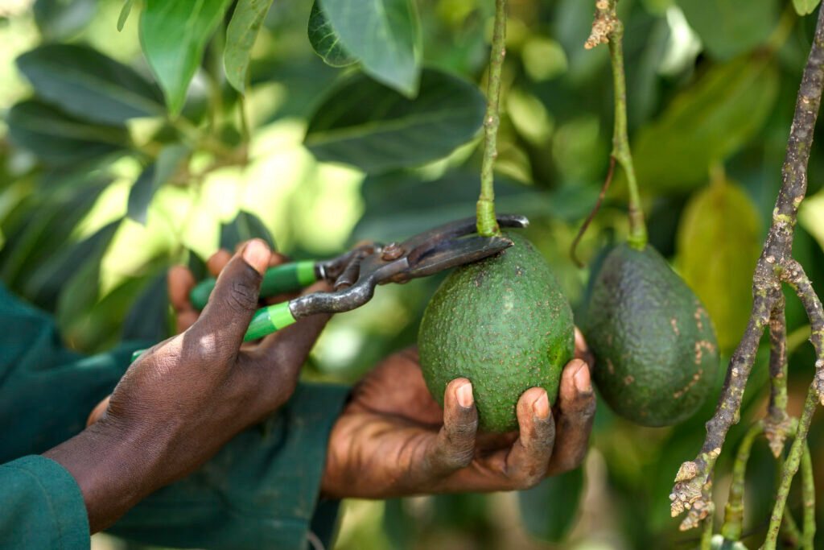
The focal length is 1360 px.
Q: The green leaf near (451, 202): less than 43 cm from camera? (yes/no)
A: No.
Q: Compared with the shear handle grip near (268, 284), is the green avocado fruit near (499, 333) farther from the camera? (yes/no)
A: No.
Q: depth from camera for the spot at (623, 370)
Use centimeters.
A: Approx. 73.8 cm.
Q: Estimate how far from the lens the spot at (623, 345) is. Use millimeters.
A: Approx. 741 mm.
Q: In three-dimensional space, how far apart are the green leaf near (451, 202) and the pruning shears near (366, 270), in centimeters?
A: Approx. 23.6 cm.
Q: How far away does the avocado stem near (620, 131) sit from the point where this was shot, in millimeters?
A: Approx. 728 mm.
